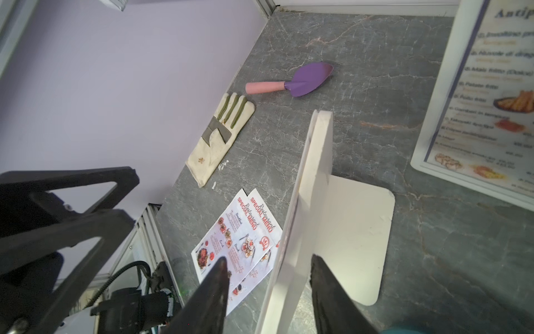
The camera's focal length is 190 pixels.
1. How far is the Dim Sum menu located at x=482, y=140 from the fingertips, broken down into sideways, up-down and forward-back? Tell me briefly.
7.8 inches right, 1.0 inches up and 4.1 inches forward, gripper frame.
2. What is the distance that the fingertips are from the purple trowel? Tell me briefly.
roughly 15.0 inches
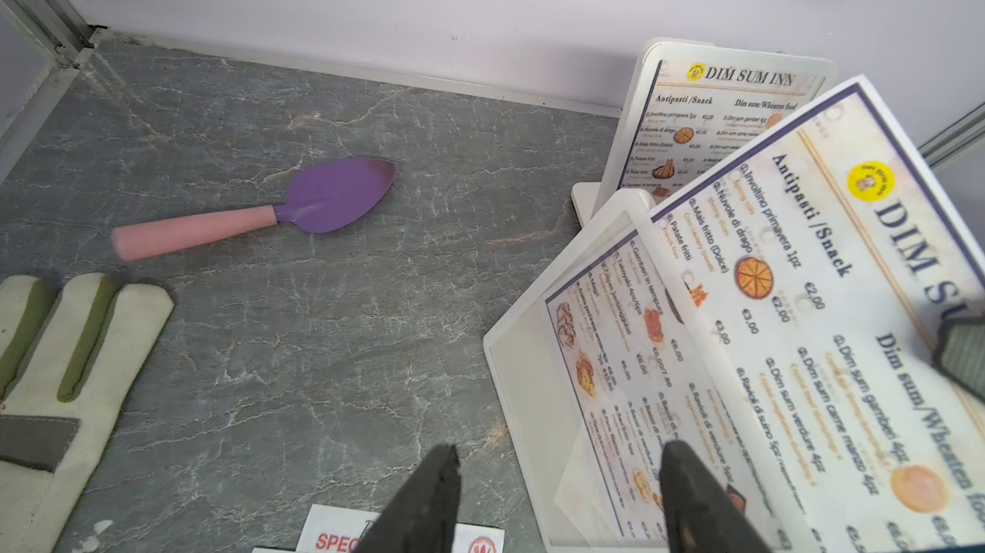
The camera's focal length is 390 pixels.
3. What is the distance that the fingertips are from the purple trowel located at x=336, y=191? Tell me briefly.
roughly 14.6 inches
